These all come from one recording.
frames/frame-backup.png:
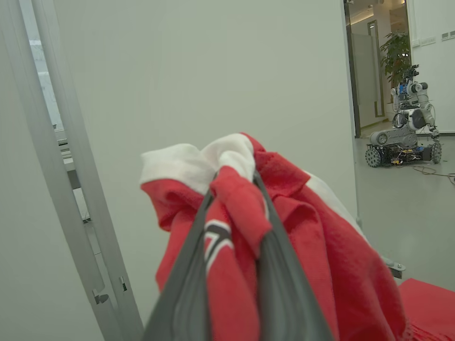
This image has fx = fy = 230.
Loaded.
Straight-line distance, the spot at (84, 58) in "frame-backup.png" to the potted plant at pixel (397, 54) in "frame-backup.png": 166.9 in.
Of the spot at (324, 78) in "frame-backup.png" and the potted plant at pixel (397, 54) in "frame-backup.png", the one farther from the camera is the potted plant at pixel (397, 54) in "frame-backup.png".
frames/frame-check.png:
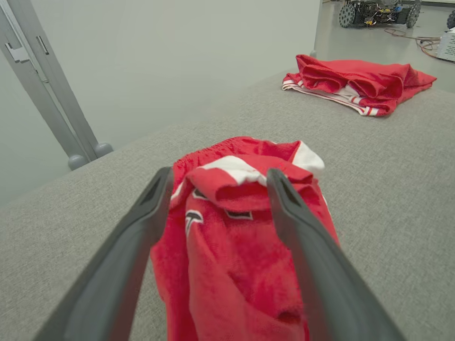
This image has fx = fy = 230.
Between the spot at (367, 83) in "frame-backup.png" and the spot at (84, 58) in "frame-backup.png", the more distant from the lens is the spot at (367, 83) in "frame-backup.png".
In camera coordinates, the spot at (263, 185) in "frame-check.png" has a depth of 4.3 in.
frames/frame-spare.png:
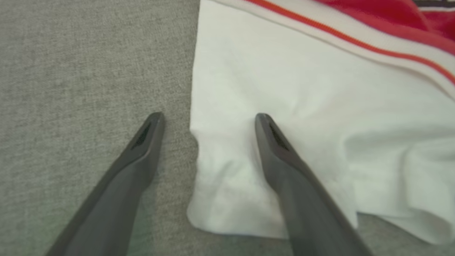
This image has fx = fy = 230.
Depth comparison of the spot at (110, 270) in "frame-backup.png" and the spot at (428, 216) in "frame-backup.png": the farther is the spot at (428, 216) in "frame-backup.png".
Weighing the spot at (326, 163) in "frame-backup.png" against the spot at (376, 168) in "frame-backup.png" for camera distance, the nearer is the spot at (326, 163) in "frame-backup.png".
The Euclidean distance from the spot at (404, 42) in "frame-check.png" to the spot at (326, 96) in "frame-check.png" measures 83.5 in.
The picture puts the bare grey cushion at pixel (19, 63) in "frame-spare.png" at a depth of 3.8 in.
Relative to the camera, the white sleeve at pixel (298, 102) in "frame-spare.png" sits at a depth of 4.3 in.
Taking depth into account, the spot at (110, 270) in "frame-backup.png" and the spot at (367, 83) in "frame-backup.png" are 177.2 in apart.
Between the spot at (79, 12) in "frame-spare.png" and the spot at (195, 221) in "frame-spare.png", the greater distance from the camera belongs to the spot at (79, 12) in "frame-spare.png".
